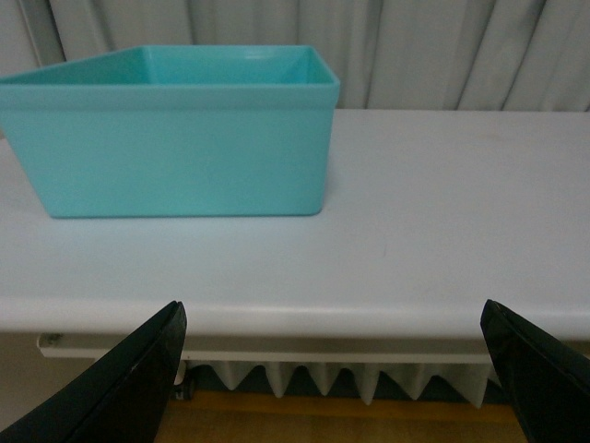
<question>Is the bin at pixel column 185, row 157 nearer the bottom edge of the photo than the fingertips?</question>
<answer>no</answer>
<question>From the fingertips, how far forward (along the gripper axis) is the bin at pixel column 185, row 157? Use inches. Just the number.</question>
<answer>7.9</answer>
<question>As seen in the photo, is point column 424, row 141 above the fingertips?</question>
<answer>yes</answer>
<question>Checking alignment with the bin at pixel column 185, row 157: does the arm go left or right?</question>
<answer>left</answer>
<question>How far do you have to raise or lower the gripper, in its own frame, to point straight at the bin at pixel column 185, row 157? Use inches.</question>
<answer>down 1.1</answer>
